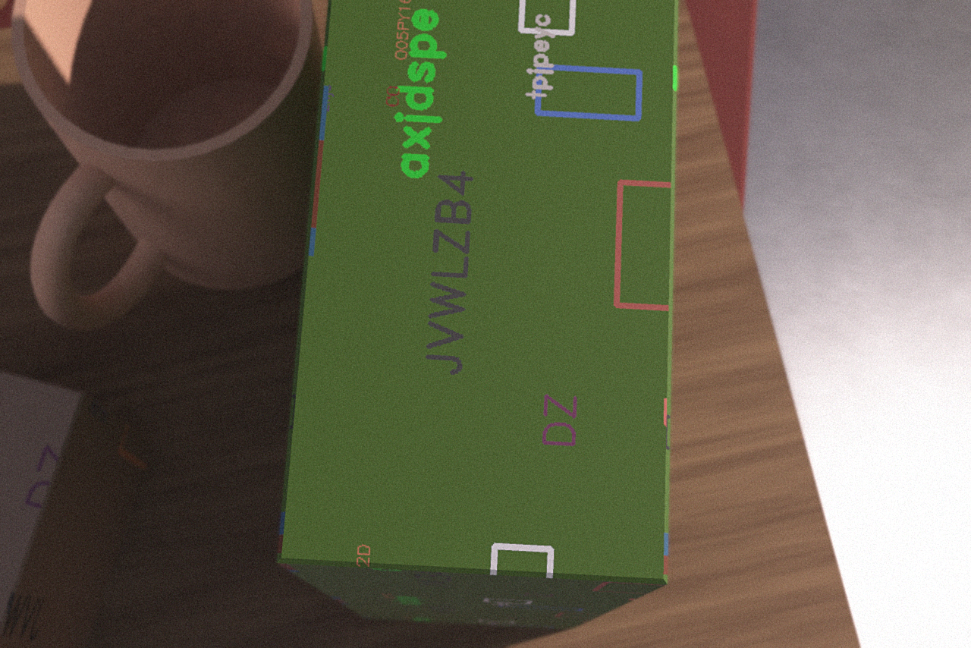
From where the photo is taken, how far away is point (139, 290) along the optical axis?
41.1 centimetres

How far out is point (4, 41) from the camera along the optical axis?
0.463 metres

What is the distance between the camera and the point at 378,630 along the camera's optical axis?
0.415 m

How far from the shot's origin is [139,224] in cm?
39.1

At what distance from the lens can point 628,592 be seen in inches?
9.62

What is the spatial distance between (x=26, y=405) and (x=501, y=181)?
172 millimetres

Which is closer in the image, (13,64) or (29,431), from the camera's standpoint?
(29,431)

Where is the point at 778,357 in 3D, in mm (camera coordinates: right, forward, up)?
(95, 439, -11)

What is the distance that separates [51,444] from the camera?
1.137ft

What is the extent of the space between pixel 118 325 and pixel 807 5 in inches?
40.12

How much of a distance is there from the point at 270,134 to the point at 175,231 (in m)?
0.056

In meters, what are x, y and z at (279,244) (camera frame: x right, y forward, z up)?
(-0.063, 0.414, 0.024)

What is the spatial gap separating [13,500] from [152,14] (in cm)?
15.0

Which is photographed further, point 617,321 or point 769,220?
point 769,220

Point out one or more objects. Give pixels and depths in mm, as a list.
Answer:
- box [487, 312]: 230 mm

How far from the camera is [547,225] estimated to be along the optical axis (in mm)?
234

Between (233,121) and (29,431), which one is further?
(233,121)

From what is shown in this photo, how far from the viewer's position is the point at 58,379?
0.434m
